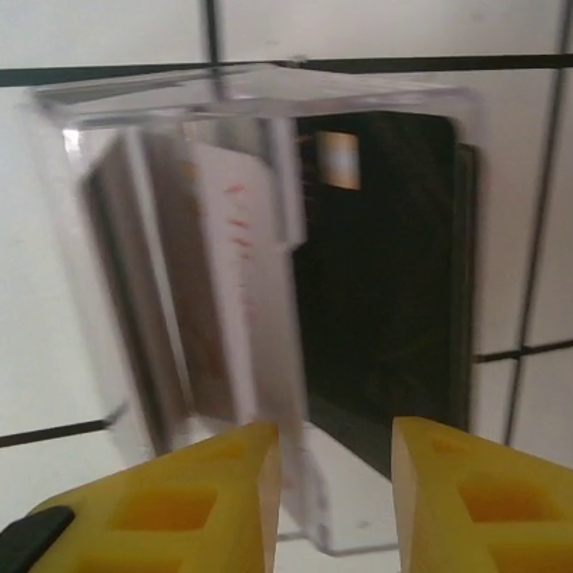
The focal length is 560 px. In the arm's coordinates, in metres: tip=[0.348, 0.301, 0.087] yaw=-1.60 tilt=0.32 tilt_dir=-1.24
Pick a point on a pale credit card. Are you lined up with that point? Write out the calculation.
Pale credit card: pixel (247, 293)
Spot straight below the gripper: (304, 380)
Gap right in the image ≈ -0.010 m
Gap up in the image ≈ 0.019 m
Image right, in the arm's axes = (cos(yaw), sin(yaw)) = (cos(-1.60), sin(-1.60)) = (-0.029, -1.000)
Image up, in the arm's axes = (-sin(yaw), cos(yaw)) = (1.000, -0.029)
Move = gap right * image right + gap up * image up = -0.010 * (-0.029, -1.000) + 0.019 * (1.000, -0.029) = (0.019, 0.009) m
Goal = tip + move = (0.348, 0.301) + (0.019, 0.009) = (0.367, 0.310) m
Distance to move = sqrt(0.019^2 + 0.009^2) = 0.021 m
Lined up (within 0.02 m)? 0.021 >= 0.02, so no
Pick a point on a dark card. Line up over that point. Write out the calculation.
Dark card: pixel (380, 279)
Spot straight below the gripper: (304, 380)
Gap right in the image ≈ 0.016 m
Gap up in the image ≈ 0.019 m
Image right, in the arm's axes = (cos(yaw), sin(yaw)) = (cos(-1.60), sin(-1.60)) = (-0.029, -1.000)
Image up, in the arm's axes = (-sin(yaw), cos(yaw)) = (1.000, -0.029)
Move = gap right * image right + gap up * image up = 0.016 * (-0.029, -1.000) + 0.019 * (1.000, -0.029) = (0.019, -0.017) m
Goal = tip + move = (0.348, 0.301) + (0.019, -0.017) = (0.367, 0.284) m
Distance to move = sqrt(0.019^2 + (-0.017)^2) = 0.025 m
Already lined up (within 0.02 m)? 0.025 >= 0.02, so no
